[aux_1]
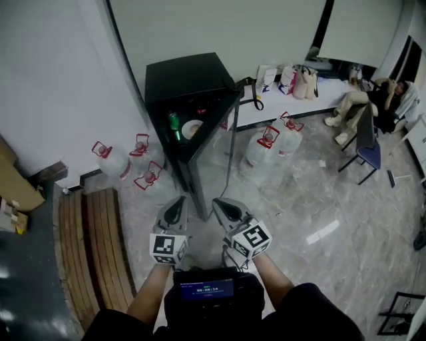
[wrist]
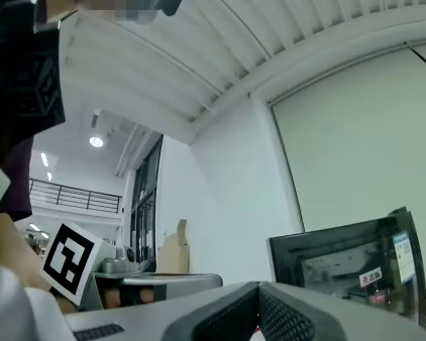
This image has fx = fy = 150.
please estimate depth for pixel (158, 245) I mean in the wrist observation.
The camera is 2.36m from pixel (158, 245).
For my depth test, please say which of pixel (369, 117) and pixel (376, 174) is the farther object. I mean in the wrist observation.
Pixel (369, 117) is more distant.
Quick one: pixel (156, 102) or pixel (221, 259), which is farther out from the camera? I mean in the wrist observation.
Looks like pixel (156, 102).
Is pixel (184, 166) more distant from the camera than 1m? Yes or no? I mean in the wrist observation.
yes
